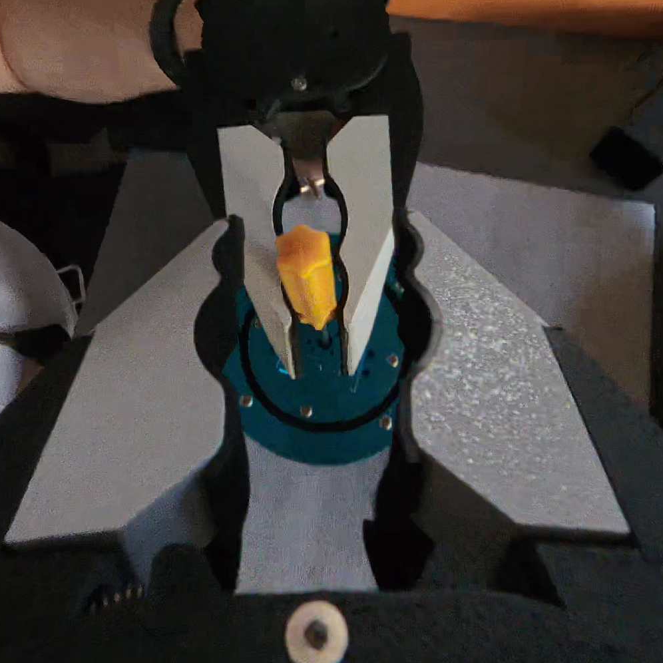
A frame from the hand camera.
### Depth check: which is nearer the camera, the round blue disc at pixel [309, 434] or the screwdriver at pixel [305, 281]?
the screwdriver

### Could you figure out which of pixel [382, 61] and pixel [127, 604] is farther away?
pixel [382, 61]

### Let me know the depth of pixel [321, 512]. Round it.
34 centimetres

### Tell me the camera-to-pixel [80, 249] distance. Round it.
50 centimetres

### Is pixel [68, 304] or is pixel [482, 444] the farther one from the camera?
pixel [68, 304]

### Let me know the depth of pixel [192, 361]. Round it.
9 centimetres

